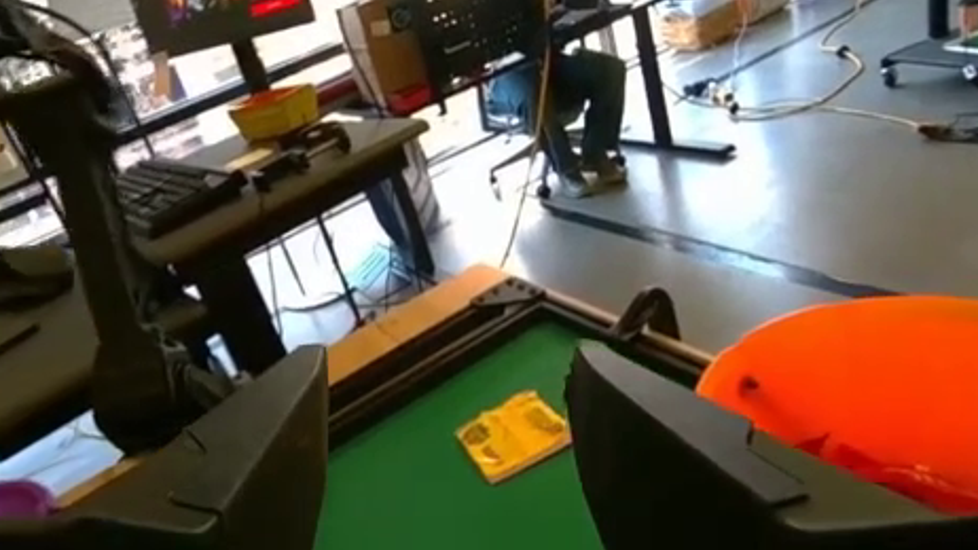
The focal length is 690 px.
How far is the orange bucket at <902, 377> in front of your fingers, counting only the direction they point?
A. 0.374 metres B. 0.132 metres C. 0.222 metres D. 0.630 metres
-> C. 0.222 metres
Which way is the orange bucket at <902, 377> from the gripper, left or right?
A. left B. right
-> B. right
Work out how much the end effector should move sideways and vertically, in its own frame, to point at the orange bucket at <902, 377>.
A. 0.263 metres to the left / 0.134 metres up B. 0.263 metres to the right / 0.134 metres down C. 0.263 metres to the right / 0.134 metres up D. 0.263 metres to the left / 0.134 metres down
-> B. 0.263 metres to the right / 0.134 metres down
